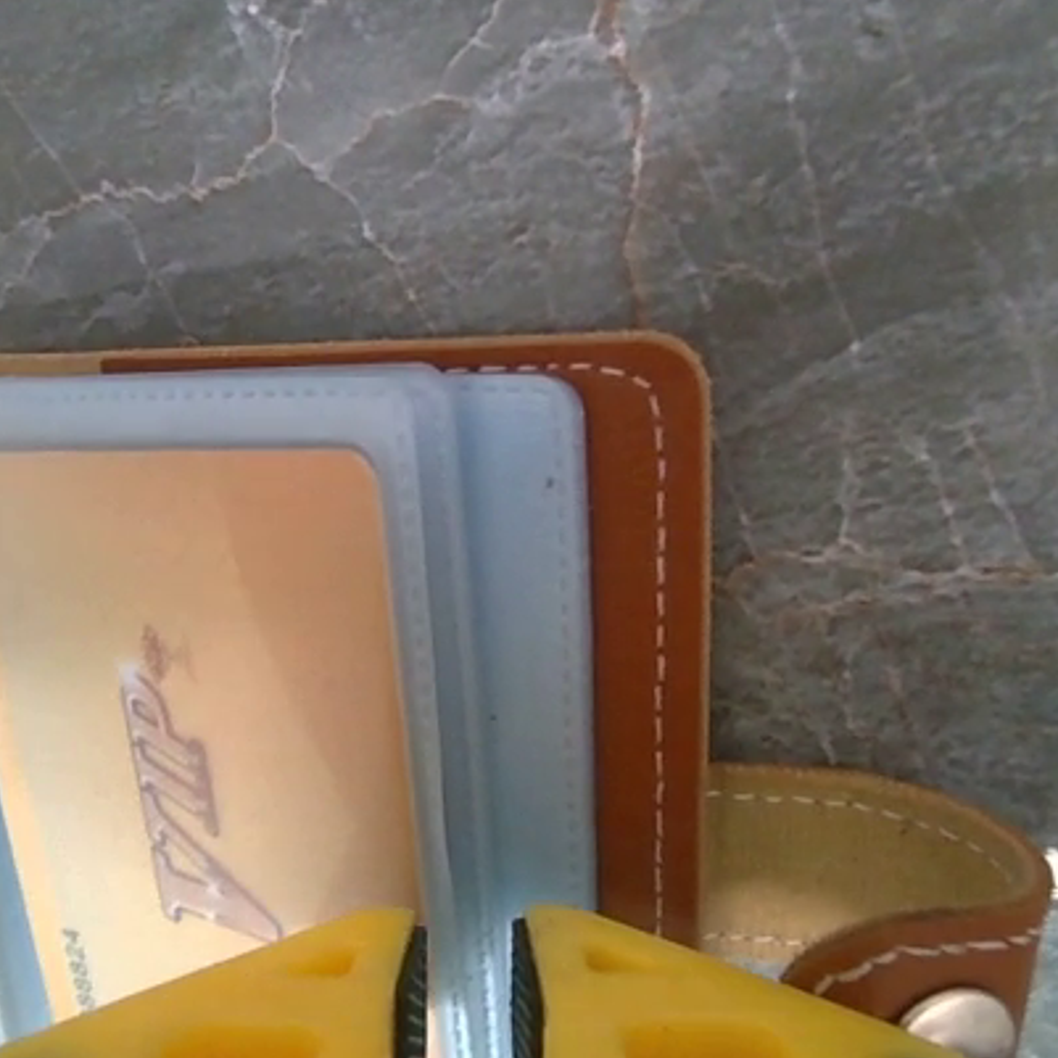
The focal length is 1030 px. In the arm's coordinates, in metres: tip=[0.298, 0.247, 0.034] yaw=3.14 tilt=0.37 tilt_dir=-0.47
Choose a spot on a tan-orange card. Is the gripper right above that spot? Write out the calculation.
Tan-orange card: at (178, 610)
Going straight down, the gripper lands at: (487, 921)
Offset right in the picture ~ -0.029 m
Offset up in the picture ~ 0.029 m
Picture right, in the arm's axes = (cos(yaw), sin(yaw)) = (cos(3.14), sin(3.14)) = (-1.000, 0.002)
Picture up, in the arm's axes = (-sin(yaw), cos(yaw)) = (-0.002, -1.000)
Move = offset right * picture right + offset up * picture up = -0.029 * (-1.000, 0.002) + 0.029 * (-0.002, -1.000) = (0.029, -0.029) m
Goal = tip + move = (0.298, 0.247) + (0.029, -0.029) = (0.327, 0.218) m
Distance to move = sqrt(0.029**2 + (-0.029)**2) = 0.041 m
Lined up (within 0.02 m)? 0.041 >= 0.02, so no
